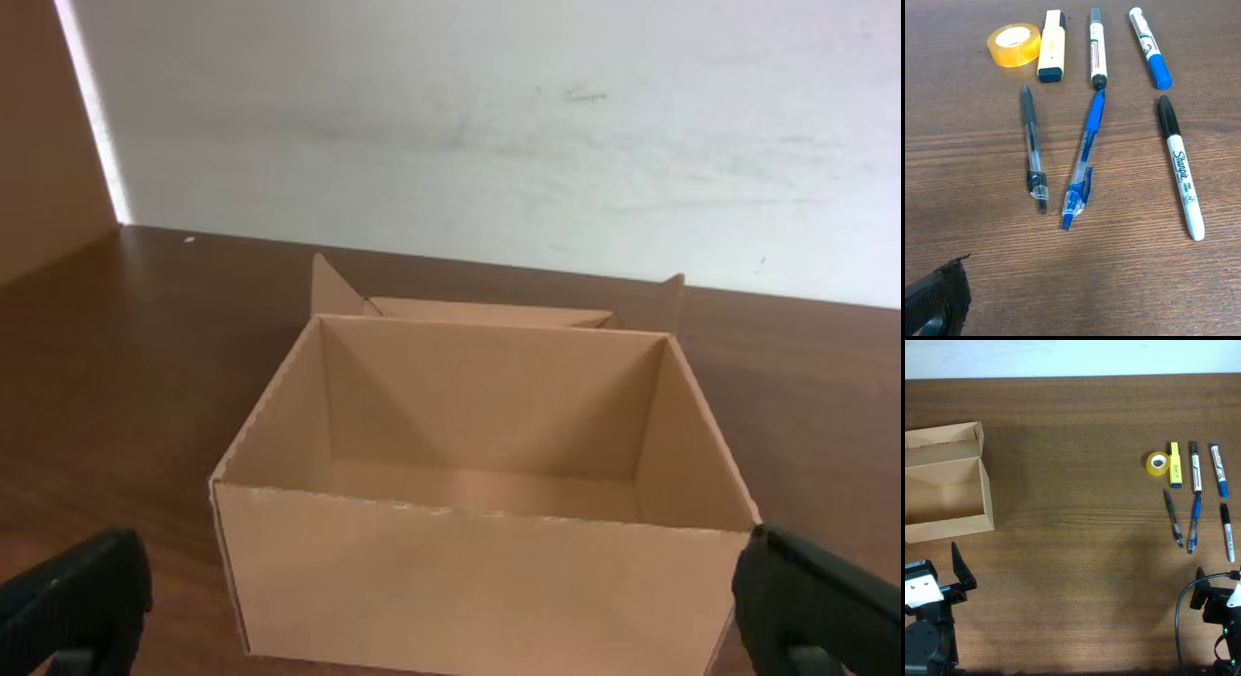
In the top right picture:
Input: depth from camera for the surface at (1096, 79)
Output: ~0.288 m
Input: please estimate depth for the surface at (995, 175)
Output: ~0.255 m
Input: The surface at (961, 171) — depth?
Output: ~0.263 m
